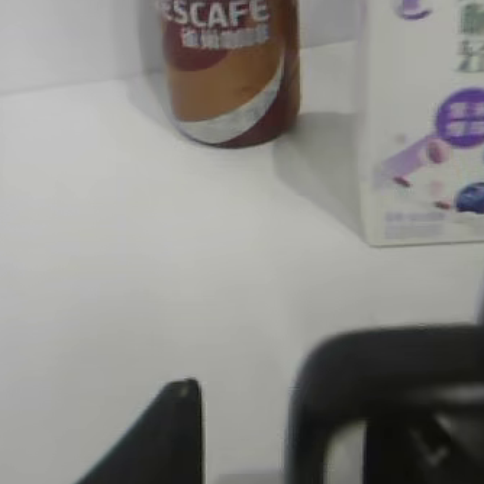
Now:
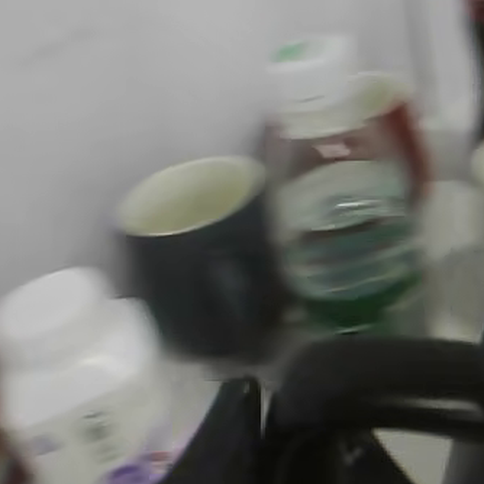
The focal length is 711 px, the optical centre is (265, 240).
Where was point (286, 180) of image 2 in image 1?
out of view
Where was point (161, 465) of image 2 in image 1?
out of view
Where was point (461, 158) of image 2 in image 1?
out of view
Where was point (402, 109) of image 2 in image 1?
out of view
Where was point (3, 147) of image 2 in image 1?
out of view
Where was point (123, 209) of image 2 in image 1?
out of view
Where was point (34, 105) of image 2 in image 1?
out of view
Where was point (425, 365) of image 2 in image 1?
on the gripper
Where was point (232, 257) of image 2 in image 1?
out of view
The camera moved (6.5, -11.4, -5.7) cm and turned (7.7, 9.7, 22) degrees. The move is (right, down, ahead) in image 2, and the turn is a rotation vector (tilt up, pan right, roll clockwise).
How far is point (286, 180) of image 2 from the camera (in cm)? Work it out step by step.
Match in image 1: out of view, so can't triangulate
Estimated depth ≈ 28.2 cm
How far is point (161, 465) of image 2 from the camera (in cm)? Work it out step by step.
Match in image 1: out of view, so can't triangulate
Estimated depth ≈ 27.9 cm
